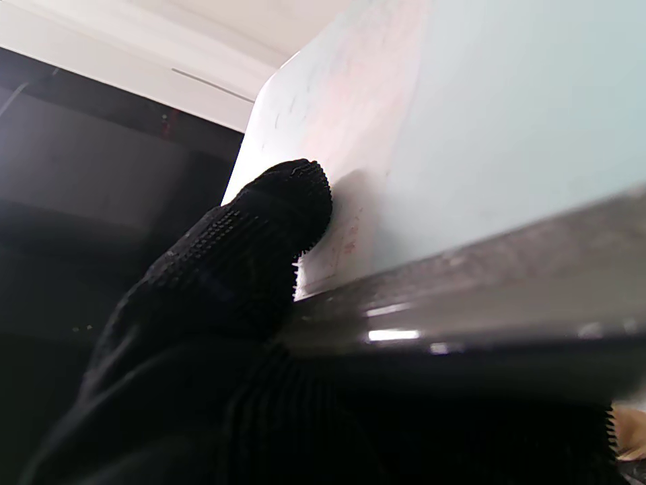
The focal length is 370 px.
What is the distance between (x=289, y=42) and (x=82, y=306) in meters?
1.752

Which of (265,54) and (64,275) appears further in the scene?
(64,275)

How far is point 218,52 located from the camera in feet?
2.419

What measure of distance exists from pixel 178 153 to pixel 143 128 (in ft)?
0.688

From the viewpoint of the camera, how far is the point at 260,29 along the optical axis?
0.701 meters

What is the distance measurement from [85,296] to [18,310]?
0.256 metres

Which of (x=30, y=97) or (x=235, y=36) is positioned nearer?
(x=235, y=36)

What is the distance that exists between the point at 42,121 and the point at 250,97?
5.157ft

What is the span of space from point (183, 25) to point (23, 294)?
1734mm

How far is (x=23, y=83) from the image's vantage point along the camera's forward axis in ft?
6.147

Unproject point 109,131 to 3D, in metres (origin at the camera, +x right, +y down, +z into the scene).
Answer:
(-1.096, -0.574, 1.979)

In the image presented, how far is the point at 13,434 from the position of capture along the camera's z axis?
1.505 meters

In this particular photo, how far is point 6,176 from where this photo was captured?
174.5cm

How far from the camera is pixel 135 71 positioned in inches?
30.31

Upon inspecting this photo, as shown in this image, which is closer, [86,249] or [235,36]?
[235,36]

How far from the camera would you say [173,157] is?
209.8 centimetres

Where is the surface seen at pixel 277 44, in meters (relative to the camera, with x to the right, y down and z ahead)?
(-0.087, -0.387, 0.727)

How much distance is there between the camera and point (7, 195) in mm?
1726

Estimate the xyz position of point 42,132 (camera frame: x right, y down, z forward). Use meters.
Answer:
(-1.324, -0.521, 1.838)

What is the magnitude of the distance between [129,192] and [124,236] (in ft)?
0.722

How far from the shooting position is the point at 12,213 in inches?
68.91
